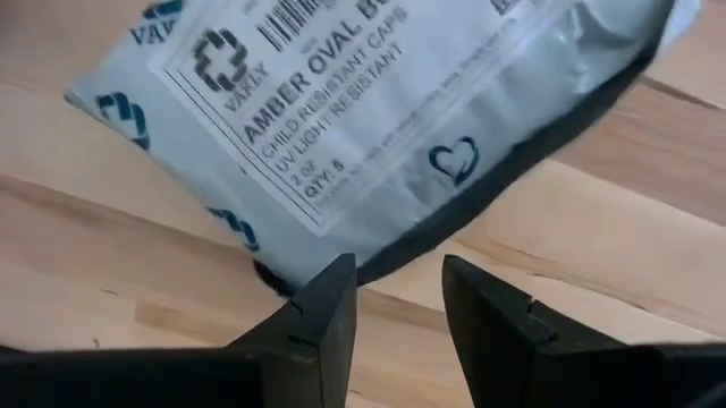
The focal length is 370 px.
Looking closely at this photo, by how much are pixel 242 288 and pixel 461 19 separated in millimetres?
149

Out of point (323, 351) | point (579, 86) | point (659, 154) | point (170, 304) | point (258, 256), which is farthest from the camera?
point (170, 304)

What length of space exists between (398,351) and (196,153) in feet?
0.466

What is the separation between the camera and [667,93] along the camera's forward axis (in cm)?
15.2

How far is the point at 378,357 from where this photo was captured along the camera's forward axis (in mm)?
195

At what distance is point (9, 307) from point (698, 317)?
13.82 inches

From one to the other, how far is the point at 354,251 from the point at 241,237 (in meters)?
0.038

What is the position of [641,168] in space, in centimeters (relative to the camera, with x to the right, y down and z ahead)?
(12.1, -1.6, 16.3)

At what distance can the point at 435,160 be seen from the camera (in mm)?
111

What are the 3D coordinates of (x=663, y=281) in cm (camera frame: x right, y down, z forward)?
(14.7, 3.9, 18.3)

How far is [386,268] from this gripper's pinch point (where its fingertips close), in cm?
1.5

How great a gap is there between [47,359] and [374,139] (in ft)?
0.287

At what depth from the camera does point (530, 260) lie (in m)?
0.177

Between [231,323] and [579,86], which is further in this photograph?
[231,323]

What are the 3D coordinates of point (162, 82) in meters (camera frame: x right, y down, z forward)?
(-0.062, -0.037, 0.110)

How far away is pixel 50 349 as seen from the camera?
189 millimetres

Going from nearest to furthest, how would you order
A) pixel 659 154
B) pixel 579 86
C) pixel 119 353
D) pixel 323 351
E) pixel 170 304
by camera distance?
pixel 119 353
pixel 323 351
pixel 579 86
pixel 659 154
pixel 170 304

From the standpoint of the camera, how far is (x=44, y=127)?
152 mm

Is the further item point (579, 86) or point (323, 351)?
point (579, 86)

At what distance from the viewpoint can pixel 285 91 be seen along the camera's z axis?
0.351 ft

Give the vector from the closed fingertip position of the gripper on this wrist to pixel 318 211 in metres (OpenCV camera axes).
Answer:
(-0.027, -0.016, 0.007)

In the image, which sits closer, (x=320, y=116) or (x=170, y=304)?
(x=320, y=116)

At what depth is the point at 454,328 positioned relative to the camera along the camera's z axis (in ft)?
0.311

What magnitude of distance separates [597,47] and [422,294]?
126 mm

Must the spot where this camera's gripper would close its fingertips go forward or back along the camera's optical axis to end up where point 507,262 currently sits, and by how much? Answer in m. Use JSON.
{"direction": "forward", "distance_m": 0.068}

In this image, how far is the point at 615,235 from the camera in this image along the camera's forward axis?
0.174 m

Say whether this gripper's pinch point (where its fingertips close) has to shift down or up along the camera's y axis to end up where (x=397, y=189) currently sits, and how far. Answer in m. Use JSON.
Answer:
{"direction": "up", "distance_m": 0.023}
